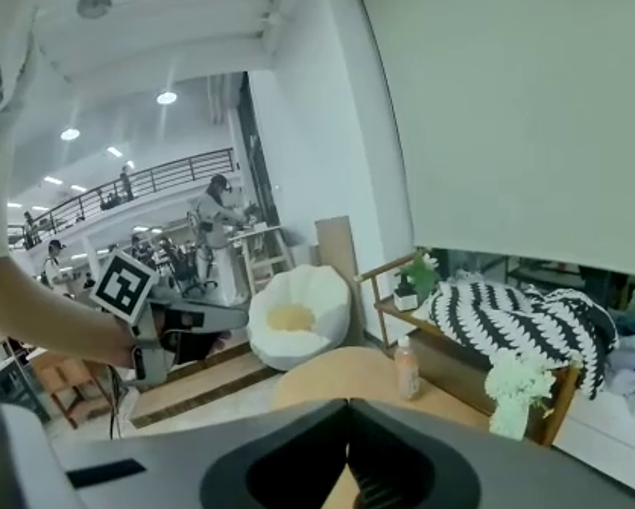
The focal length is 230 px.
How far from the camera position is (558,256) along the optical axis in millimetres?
543

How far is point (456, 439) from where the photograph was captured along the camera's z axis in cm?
5.4

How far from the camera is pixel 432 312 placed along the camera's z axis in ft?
1.909

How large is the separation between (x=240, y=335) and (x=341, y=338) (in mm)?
955

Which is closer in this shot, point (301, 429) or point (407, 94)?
point (301, 429)

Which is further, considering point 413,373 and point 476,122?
point 476,122

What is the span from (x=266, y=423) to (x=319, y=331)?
152.3 centimetres

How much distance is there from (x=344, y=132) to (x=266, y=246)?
1.349 metres

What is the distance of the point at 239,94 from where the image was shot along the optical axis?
377.6 centimetres

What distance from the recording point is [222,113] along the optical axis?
3.773 m

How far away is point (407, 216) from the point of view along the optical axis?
1.244 m

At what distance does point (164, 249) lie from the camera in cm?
351.6

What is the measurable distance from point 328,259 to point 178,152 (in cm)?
347.7

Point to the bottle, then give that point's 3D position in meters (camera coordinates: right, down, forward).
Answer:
(406, 369), at (0.238, 0.313, 0.546)

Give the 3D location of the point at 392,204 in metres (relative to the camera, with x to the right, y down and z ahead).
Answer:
(0.400, -0.281, 1.215)

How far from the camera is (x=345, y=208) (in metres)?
1.504

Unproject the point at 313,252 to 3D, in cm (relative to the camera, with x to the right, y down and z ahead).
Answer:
(-3.8, -1.6, 224.6)

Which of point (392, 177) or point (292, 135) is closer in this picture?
point (392, 177)
